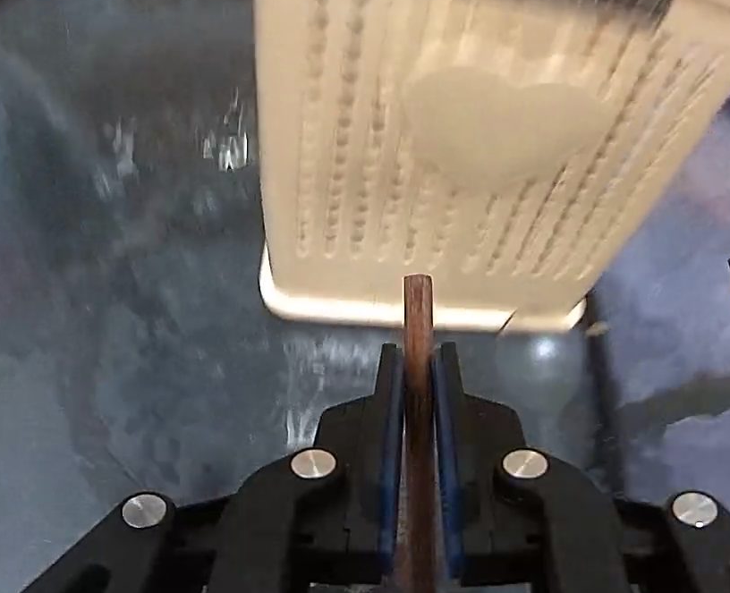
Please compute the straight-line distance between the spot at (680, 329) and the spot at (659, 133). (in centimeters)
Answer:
Roughly 13.7 cm in a straight line.
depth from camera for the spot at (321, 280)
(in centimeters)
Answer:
Somewhere near 20.3 cm.
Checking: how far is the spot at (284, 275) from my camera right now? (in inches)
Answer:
The depth is 8.0 in.
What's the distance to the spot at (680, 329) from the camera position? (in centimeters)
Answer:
It's 23.7 cm away.
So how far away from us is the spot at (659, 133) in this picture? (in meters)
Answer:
Close to 0.137 m.
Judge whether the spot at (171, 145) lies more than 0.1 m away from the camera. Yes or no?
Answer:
yes
